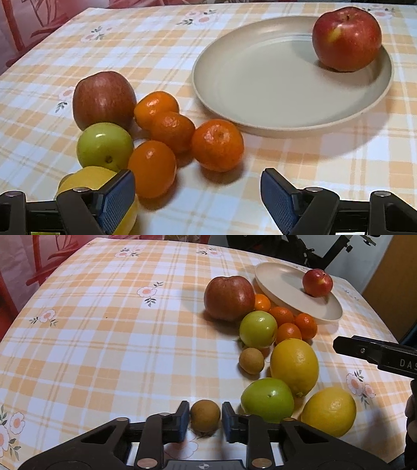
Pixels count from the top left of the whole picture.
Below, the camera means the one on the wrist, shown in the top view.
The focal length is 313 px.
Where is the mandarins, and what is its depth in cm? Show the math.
Location: (216, 145)
Opposite edges: (190, 141), (244, 150)
Size in pixels = √((244 − 190)² + (150 − 141)²) = 55 px
Actual size ≈ 4.0 cm
Depth = focal length × actual size / size in pixels = 313 × 4.0 / 55 = 22.8 cm
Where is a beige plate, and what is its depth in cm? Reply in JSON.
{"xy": [253, 76], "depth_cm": 31.8}
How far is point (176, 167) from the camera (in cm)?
23.0
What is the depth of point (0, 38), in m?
0.640
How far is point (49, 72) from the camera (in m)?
0.458
